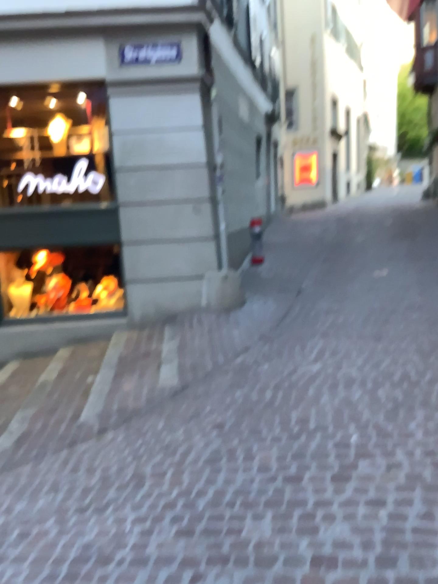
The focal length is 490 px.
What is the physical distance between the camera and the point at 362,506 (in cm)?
219

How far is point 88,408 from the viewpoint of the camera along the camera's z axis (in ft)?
13.4

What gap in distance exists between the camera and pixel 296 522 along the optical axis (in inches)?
84.6

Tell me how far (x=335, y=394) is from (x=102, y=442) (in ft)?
5.50

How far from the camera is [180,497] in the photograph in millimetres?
2525

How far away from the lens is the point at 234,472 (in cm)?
267

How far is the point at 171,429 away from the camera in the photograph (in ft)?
11.3

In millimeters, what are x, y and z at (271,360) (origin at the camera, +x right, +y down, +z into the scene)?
(484, 677, 4445)

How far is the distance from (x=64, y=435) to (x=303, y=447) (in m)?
1.87

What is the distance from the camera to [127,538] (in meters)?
2.26

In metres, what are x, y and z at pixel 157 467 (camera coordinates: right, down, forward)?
(-0.36, 1.07, 2.89)

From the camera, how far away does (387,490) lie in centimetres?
228

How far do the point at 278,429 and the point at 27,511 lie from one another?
152 centimetres

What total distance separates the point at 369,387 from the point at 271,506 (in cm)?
151

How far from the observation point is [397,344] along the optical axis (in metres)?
4.30

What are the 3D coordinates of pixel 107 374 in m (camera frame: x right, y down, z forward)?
(-1.07, 0.86, 4.76)
